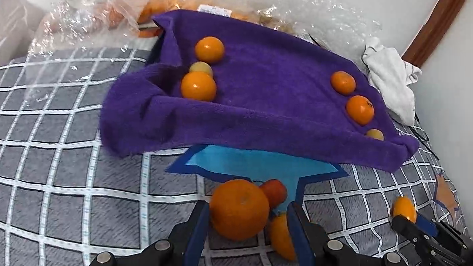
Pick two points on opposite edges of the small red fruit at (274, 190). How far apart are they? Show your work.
Actual span ≈ 2.0 cm
Edges: (268, 180), (281, 203)
Apparent span = √((281 - 268)² + (203 - 180)²) = 26 px
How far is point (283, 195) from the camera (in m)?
0.148
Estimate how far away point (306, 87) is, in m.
0.267
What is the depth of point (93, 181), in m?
0.115
